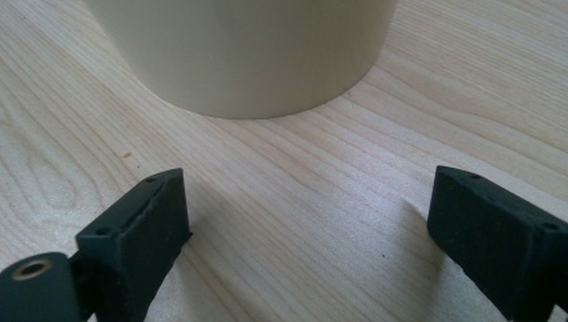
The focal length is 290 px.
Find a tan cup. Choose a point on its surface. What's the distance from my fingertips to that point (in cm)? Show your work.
Where the fingertips would meet: at (306, 177), depth ≈ 11.2 cm
Tan cup: at (237, 58), depth ≈ 9.3 cm
Ahead = object depth - fingertip depth = 9.3 - 11.2 = -1.9 cm
Right of the fingertips ≈ -2.3 cm
Down from the fingertips ≈ -3.9 cm
Straight-line distance = sqrt(ahead^2 + right^2 + down^2) = sqrt((-1.9)^2 + (-2.3)^2 + (-3.9)^2) = 4.9 cm
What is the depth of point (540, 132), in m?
0.118
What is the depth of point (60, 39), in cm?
14.5
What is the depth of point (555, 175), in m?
0.109
